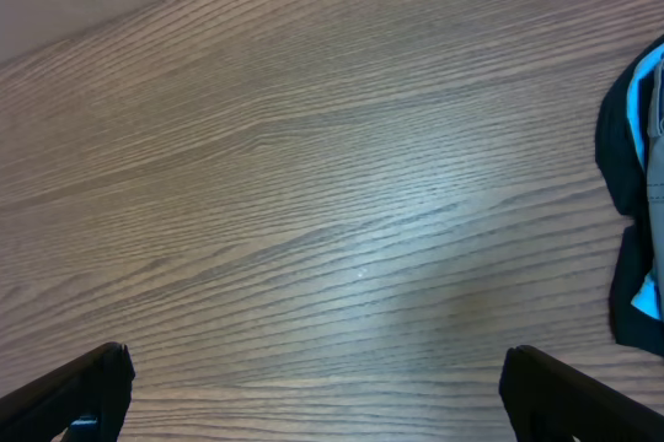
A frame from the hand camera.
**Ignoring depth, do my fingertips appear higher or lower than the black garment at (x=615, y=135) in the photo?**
lower

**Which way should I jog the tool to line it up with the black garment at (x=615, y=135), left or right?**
right

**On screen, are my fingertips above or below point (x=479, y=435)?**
above

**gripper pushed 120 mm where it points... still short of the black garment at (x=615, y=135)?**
yes

